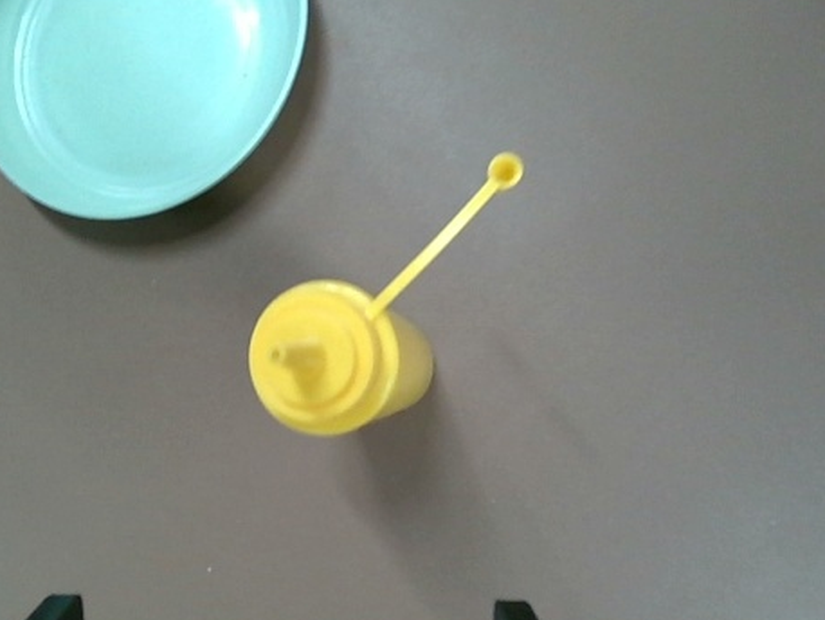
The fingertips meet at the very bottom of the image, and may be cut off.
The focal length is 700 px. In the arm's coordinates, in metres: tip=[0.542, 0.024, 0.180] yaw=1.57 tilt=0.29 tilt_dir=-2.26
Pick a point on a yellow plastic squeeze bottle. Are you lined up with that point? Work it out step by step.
Yellow plastic squeeze bottle: pixel (339, 363)
Where the gripper would land: (399, 506)
Error right in the image ≈ 0.004 m
Error up in the image ≈ 0.062 m
Image right, in the arm's axes = (cos(yaw), sin(yaw)) = (cos(1.57), sin(1.57)) = (0.001, 1.000)
Image up, in the arm's axes = (-sin(yaw), cos(yaw)) = (-1.000, 0.001)
Move = error right · image right + error up · image up = 0.004 · (0.001, 1.000) + 0.062 · (-1.000, 0.001) = (-0.062, 0.004) m
Target = tip + move = (0.542, 0.024) + (-0.062, 0.004) = (0.480, 0.028) m
Distance to move = √((-0.062)² + 0.004²) = 0.062 m
Lined up (within 0.02 m)? 0.062 ≥ 0.02, so no
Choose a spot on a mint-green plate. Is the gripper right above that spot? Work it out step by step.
Mint-green plate: pixel (130, 53)
Where the gripper would land: (399, 506)
Error right in the image ≈ -0.146 m
Error up in the image ≈ 0.247 m
Image right, in the arm's axes = (cos(yaw), sin(yaw)) = (cos(1.57), sin(1.57)) = (0.001, 1.000)
Image up, in the arm's axes = (-sin(yaw), cos(yaw)) = (-1.000, 0.001)
Move = error right · image right + error up · image up = -0.146 · (0.001, 1.000) + 0.247 · (-1.000, 0.001) = (-0.247, -0.146) m
Target = tip + move = (0.542, 0.024) + (-0.247, -0.146) = (0.295, -0.122) m
Distance to move = √((-0.247)² + (-0.146)²) = 0.287 m
Lined up (within 0.02 m)? 0.287 ≥ 0.02, so no
